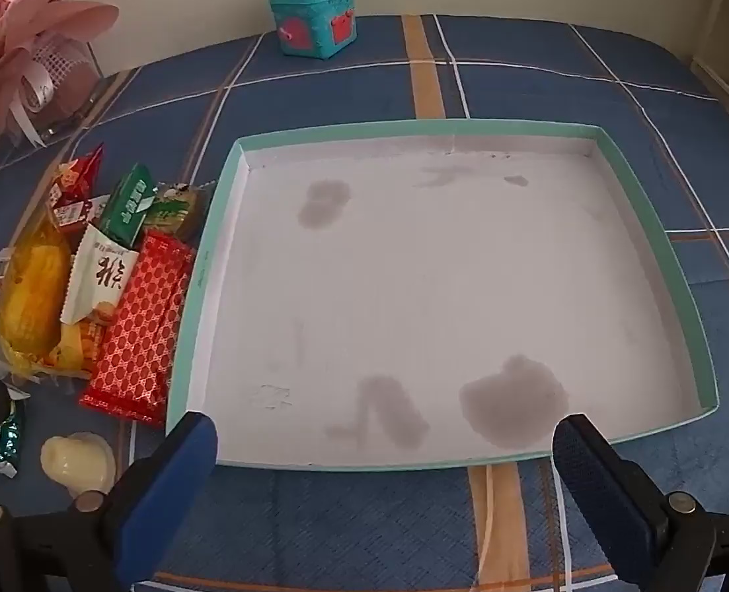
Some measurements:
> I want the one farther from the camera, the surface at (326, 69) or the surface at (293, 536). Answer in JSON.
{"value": "surface at (326, 69)"}
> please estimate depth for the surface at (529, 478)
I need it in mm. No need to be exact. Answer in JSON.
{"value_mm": 175}
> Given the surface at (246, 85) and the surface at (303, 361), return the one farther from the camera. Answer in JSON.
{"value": "surface at (246, 85)"}
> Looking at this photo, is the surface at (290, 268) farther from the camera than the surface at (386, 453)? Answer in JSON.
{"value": true}
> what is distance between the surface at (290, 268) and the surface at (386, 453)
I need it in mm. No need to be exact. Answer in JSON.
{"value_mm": 126}
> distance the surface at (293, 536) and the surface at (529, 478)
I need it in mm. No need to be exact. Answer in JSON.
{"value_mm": 120}
